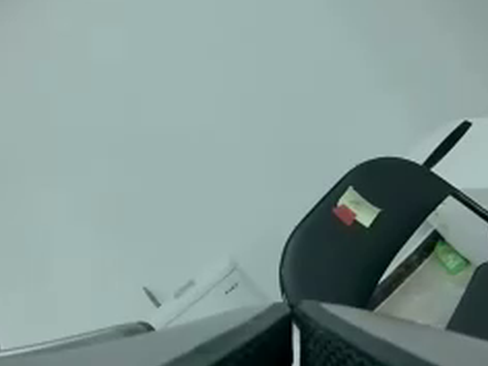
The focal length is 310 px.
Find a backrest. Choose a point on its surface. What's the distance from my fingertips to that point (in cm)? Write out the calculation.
Where the fingertips would meet: at (271, 297), depth ≈ 10.7 cm
Backrest: at (333, 259), depth ≈ 56.5 cm
Forward = object depth - fingertip depth = 56.5 - 10.7 = 45.8 cm
Right of the fingertips ≈ 8.8 cm
Down from the fingertips ≈ 15.2 cm
Distance = √(forward² + right² + down²) = √(45.8² + 8.8² + 15.2²) = 49.1 cm
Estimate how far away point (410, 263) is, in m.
1.42
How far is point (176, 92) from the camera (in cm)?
123.6
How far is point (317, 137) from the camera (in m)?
1.35
